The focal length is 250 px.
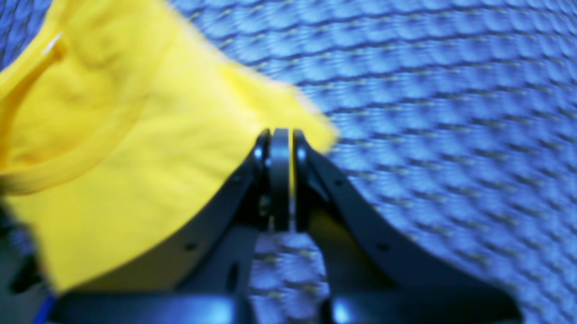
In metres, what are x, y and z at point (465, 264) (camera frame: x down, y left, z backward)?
(0.084, -0.144, -0.200)

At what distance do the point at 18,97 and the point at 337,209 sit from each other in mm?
262

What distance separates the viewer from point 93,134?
0.627 feet

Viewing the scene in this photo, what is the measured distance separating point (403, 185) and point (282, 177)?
148mm

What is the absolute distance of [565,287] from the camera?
0.202m

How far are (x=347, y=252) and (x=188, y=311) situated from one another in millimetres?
43

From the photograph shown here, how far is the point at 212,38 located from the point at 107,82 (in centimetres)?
9.3

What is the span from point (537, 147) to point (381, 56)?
158 mm

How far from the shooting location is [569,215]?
0.683ft

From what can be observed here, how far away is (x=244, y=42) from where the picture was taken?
0.211m

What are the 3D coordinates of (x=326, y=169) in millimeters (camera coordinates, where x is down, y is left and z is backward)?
(3, -14, -89)

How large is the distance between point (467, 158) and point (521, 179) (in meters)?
0.051

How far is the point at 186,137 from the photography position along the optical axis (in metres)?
0.196

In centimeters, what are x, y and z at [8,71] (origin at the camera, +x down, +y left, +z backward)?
(-7.1, 21.9, -18.8)

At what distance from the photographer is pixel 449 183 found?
0.677 ft

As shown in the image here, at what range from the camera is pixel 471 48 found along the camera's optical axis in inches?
8.59

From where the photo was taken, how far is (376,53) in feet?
0.699

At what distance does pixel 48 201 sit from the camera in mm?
185
